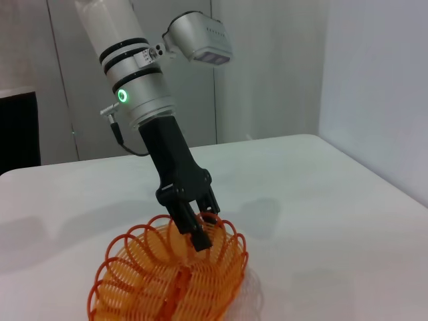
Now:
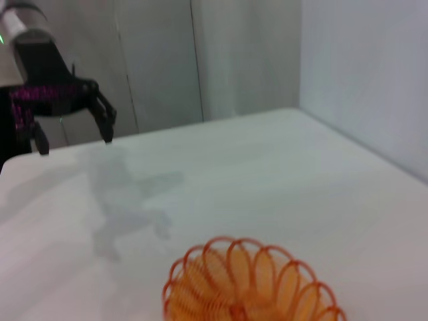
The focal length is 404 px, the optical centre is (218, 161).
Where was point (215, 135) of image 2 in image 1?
[226, 159]
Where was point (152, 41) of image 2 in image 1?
[170, 59]
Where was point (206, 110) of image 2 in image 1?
[220, 132]
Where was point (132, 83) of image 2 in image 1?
hidden
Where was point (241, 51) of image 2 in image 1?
[259, 73]
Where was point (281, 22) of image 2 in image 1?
[303, 45]
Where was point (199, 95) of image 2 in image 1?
[214, 116]
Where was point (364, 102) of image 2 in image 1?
[392, 134]
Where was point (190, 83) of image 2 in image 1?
[206, 104]
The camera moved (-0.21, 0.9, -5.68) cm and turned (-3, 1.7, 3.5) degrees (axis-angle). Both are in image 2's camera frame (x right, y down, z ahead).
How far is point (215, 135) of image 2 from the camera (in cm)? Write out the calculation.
Same point in image 1: (226, 159)
Lens distortion: small
Without the rotation = (226, 159) rotated by (3, -1.7, -3.5) degrees = (213, 138)
Shift in y = 138 − 135 = 3 px, too small to triangulate
Estimated depth ≈ 79.6 cm
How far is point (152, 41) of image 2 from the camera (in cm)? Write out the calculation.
Same point in image 1: (170, 59)
Lens distortion: small
Without the rotation = (170, 59) rotated by (3, -1.7, -3.5) degrees = (150, 39)
Shift in x = 150 − 152 = -2 px, too small to triangulate
Estimated depth ≈ 200.0 cm
